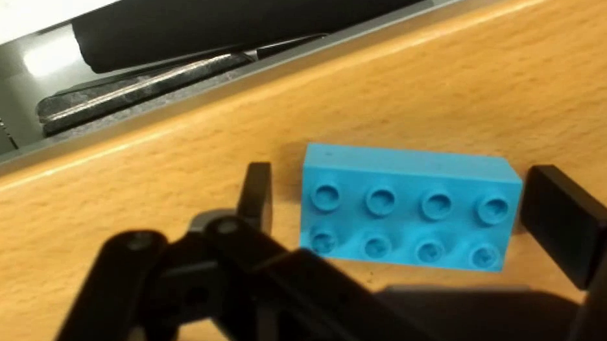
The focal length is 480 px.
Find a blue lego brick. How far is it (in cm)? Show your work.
Position in the image: (410, 207)
Edges: (302, 199), (514, 215)
Size in pixels = sqrt((514 - 302)**2 + (215 - 199)**2) = 213 px
Actual size ~ 6.5 cm
Distance from the camera = focal length * actual size / size in pixels = 480 * 6.5 / 213 = 14.6 cm
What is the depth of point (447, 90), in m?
0.164
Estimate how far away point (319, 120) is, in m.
0.170
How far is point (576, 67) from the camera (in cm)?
15.7
